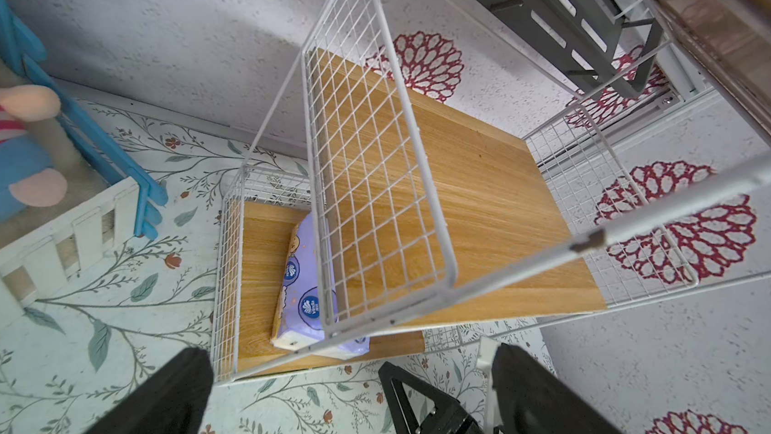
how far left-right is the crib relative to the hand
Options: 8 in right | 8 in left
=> 8 in left
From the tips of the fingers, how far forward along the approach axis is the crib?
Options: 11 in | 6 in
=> 6 in
